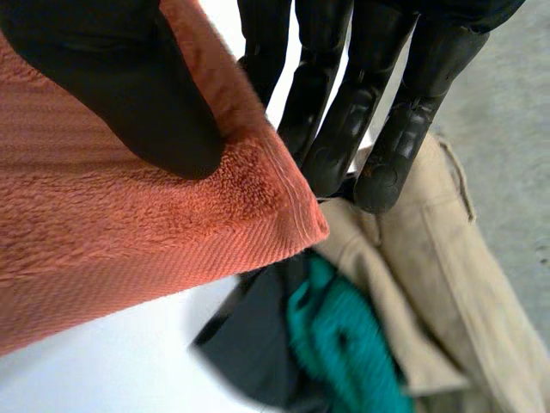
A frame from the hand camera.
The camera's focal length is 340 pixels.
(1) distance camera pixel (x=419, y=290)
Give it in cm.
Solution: About 18.1 cm from the camera.
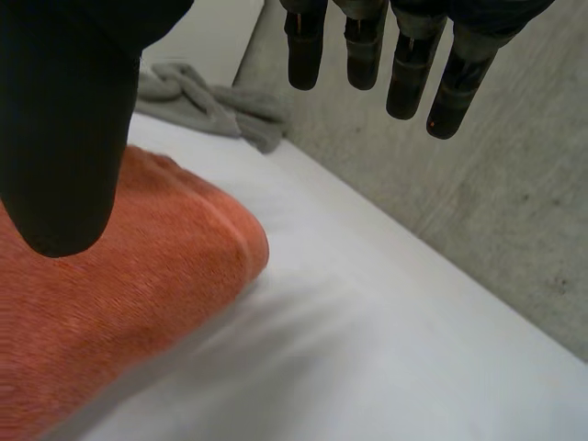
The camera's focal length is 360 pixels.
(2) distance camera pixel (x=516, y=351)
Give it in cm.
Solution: About 43.7 cm from the camera.
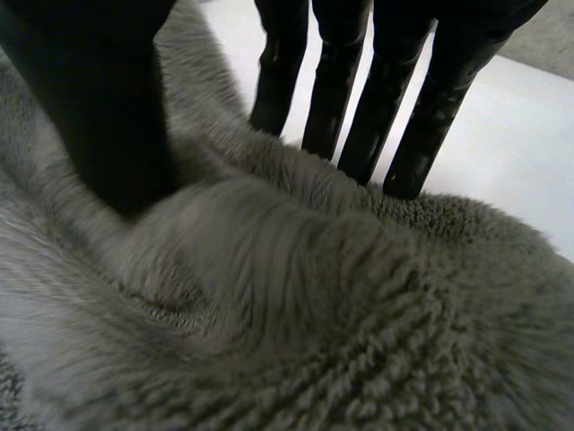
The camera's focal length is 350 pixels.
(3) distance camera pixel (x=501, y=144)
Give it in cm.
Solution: About 24.2 cm from the camera.
